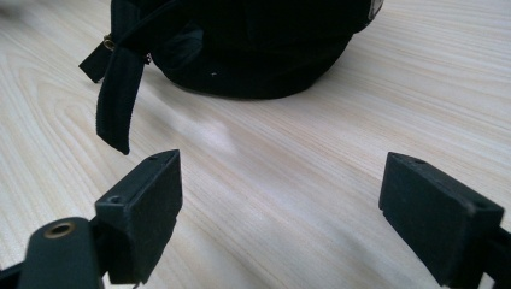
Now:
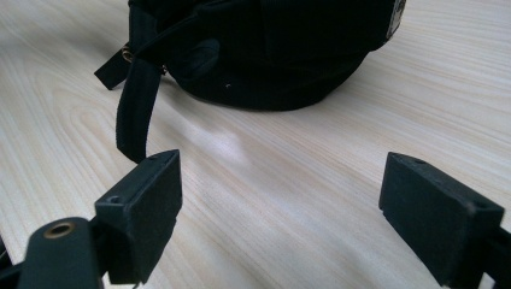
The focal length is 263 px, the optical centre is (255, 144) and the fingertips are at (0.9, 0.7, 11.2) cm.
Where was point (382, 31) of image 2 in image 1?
[364, 12]
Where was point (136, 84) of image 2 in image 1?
[118, 73]
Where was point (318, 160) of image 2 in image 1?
[305, 146]
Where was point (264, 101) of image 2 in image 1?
[250, 89]
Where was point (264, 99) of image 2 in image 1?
[250, 87]
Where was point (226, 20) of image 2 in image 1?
[206, 4]
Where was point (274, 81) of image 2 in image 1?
[259, 68]
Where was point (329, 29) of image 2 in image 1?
[309, 10]
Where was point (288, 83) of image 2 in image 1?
[273, 70]
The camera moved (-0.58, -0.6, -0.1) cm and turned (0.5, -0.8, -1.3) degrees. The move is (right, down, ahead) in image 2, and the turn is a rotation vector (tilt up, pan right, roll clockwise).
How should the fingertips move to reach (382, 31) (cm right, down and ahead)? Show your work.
Same point in image 1: (364, 12)
Lens distortion: small
Without the rotation = (364, 12) rotated by (-0.5, 0.8, 1.3) degrees = (371, 17)
Shift in y = 17 - 31 = -14 px
Pixels from centre = 17 - 144 = -127 px
Depth = (focal length × move down - pixels from centre × move ahead) / shift = (263 × (-0.6) - (-127) × (-0.1)) / (-14) = (-157.8 - 12.7) / (-14) = -170.5 / (-14) = 12.2 cm
Right of the camera = (x - centre x) × depth / focal length = (382 - 255) × 12.2 / 263 = 5.9 cm
Down from the camera = (y - centre y) × depth / focal length = (31 - 144) × 12.2 / 263 = -5.2 cm
From the fingertips = (right, down, depth) - fingertips = (5.9, -5.2, 12.2) - (0.9, 0.7, 11.2) = (5.0, -5.9, 1.0) cm
Between the fingers? no
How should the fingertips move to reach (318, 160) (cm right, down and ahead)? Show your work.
Same point in image 1: (305, 146)
Lens distortion: small
Without the rotation = (305, 146) rotated by (-0.5, 0.8, 1.3) degrees = (309, 149)
Shift in y = 149 - 160 = -11 px
Pixels from centre = 149 - 144 = 5 px
Depth = (focal length × move down - pixels from centre × move ahead) / shift = (263 × (-0.6) - 5 × (-0.1)) / (-11) = (-157.8 - (-0.5)) / (-11) = -157.3 / (-11) = 14.3 cm
Right of the camera = (x - centre x) × depth / focal length = (318 - 255) × 14.3 / 263 = 3.4 cm
Down from the camera = (y - centre y) × depth / focal length = (160 - 144) × 14.3 / 263 = 0.9 cm
From the fingertips = (right, down, depth) - fingertips = (3.4, 0.9, 14.3) - (0.9, 0.7, 11.2) = (2.5, 0.2, 3.1) cm
Between the fingers? no
